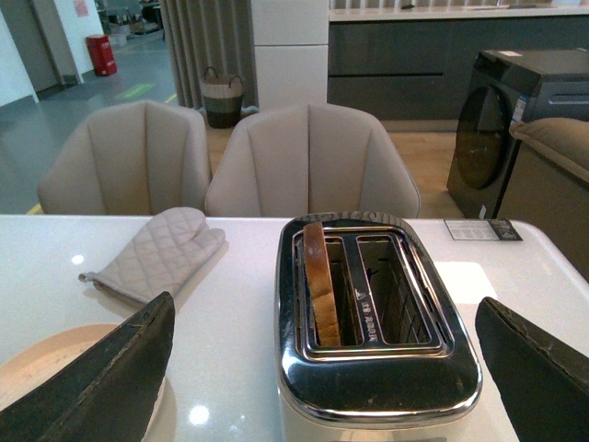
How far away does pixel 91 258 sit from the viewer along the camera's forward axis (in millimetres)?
671

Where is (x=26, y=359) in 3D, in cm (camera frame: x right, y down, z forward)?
(-33.9, 17.0, 45.8)

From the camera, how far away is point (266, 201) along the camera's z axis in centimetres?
90.8

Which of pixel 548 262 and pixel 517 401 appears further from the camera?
pixel 548 262

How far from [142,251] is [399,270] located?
0.456 metres

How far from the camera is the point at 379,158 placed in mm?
865

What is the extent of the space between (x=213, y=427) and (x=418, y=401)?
0.882ft

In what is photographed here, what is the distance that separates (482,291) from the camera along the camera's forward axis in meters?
0.593

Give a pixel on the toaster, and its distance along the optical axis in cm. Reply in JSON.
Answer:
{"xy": [376, 367], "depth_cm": 26.1}

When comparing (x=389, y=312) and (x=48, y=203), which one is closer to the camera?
(x=389, y=312)

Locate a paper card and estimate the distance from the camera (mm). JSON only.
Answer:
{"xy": [483, 229], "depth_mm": 728}

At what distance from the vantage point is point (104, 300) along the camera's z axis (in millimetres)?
581

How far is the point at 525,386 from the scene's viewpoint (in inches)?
3.20

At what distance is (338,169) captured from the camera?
90.0cm

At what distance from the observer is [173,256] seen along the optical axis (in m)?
0.626

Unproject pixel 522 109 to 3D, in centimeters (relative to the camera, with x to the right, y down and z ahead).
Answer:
(93.1, -47.4, 148.4)

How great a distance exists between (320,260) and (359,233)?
112 mm

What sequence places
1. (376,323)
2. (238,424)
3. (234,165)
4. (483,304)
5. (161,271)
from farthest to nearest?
(234,165), (161,271), (238,424), (376,323), (483,304)

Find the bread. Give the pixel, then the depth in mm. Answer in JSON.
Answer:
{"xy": [319, 281], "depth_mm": 294}

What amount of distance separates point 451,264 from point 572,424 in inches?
24.38
